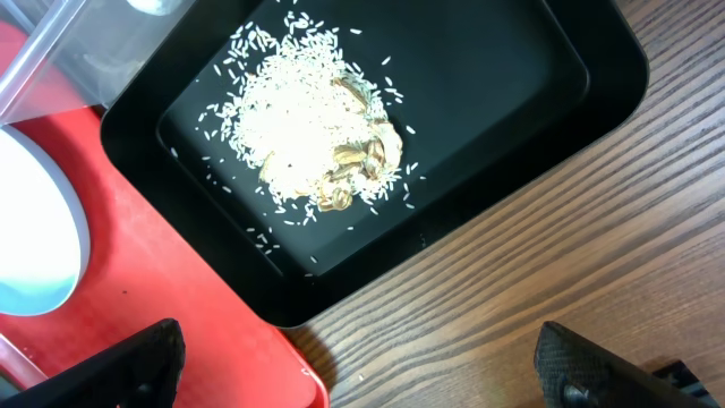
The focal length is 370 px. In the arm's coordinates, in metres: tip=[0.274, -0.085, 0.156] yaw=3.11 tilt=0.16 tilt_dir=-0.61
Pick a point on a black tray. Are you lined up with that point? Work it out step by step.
Black tray: at (514, 102)
Where the gripper would land: (393, 174)
Error right in the picture ≈ 0.072 m
Error up in the picture ≈ 0.048 m
Picture right, in the arm's axes = (cos(yaw), sin(yaw)) = (cos(3.11), sin(3.11)) = (-1.000, 0.032)
Picture up, in the arm's axes = (-sin(yaw), cos(yaw)) = (-0.032, -1.000)
Move = error right · picture right + error up · picture up = 0.072 · (-1.000, 0.032) + 0.048 · (-0.032, -1.000) = (-0.074, -0.046) m
New position = tip + move = (0.274, -0.085) + (-0.074, -0.046) = (0.200, -0.131) m
Distance to move = √((-0.074)² + (-0.046)²) = 0.087 m
Lined up (within 0.02 m)? 0.087 ≥ 0.02, so no
